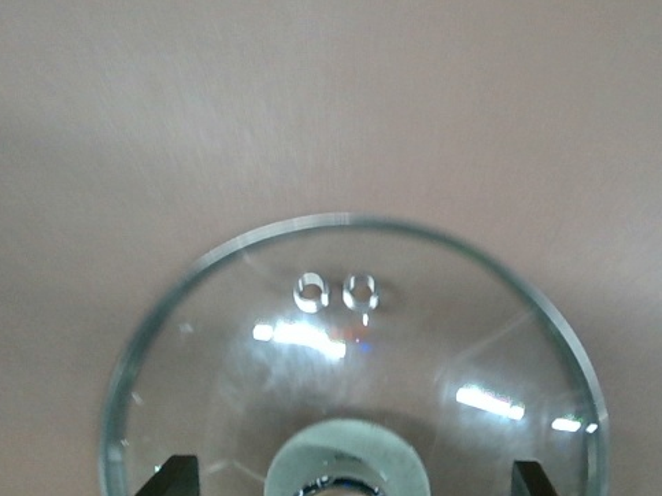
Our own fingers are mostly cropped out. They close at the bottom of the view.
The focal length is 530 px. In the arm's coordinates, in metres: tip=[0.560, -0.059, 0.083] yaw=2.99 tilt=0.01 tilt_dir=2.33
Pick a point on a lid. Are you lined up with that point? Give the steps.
Lid: pixel (355, 372)
Spot straight below the gripper: (363, 427)
Offset right in the image ≈ -0.005 m
Offset up in the image ≈ 0.014 m
Image right, in the arm's axes = (cos(yaw), sin(yaw)) = (cos(2.99), sin(2.99)) = (-0.989, 0.151)
Image up, in the arm's axes = (-sin(yaw), cos(yaw)) = (-0.151, -0.989)
Move = offset right × image right + offset up × image up = -0.005 × (-0.989, 0.151) + 0.014 × (-0.151, -0.989) = (0.003, -0.015) m
Target = tip + move = (0.560, -0.059) + (0.003, -0.015) = (0.563, -0.074) m
Distance to move = √(0.003² + (-0.015)²) = 0.015 m
Lined up (within 0.02 m)? 0.015 < 0.02, so yes
